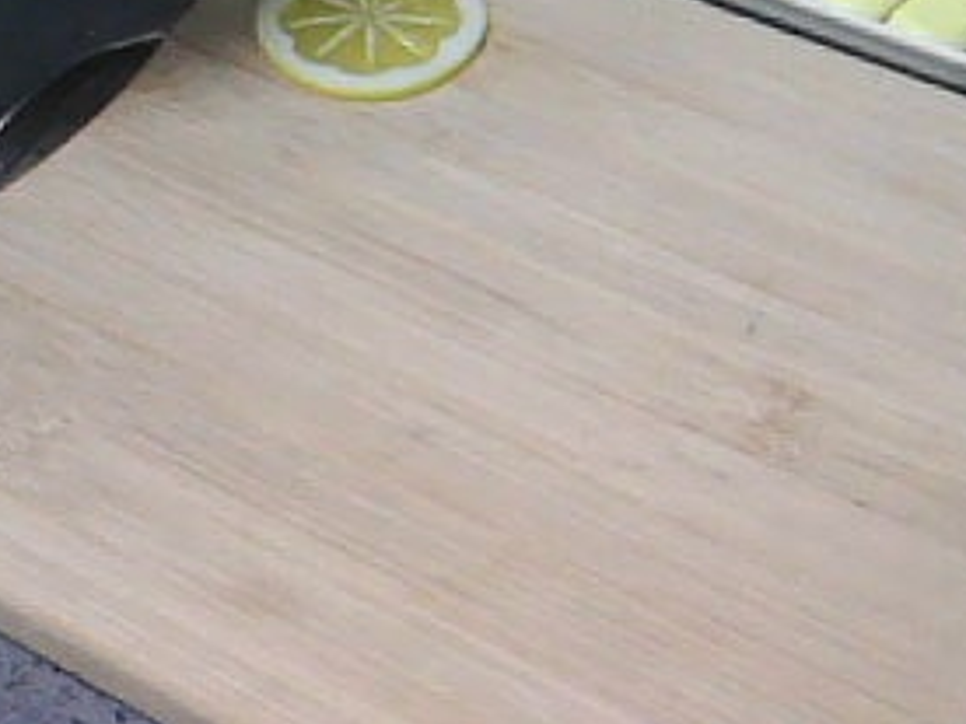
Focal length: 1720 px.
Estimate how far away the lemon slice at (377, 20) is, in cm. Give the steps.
Physical size ≈ 5.8 cm
Edge pixels: (257, 20), (488, 20)
Apparent size = 488 - 257 = 231 px
Distance = focal length * physical size / apparent size = 1720 * 5.8 / 231 = 43.2 cm
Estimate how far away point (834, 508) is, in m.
0.348
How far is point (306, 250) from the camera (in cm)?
39.1
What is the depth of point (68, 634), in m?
0.335
